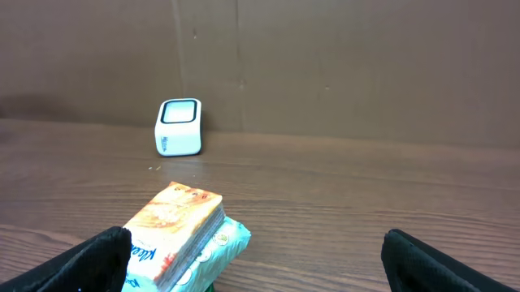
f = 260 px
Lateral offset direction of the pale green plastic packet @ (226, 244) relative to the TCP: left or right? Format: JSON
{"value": "left"}
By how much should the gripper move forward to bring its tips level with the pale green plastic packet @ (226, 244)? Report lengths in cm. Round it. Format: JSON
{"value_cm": 8}
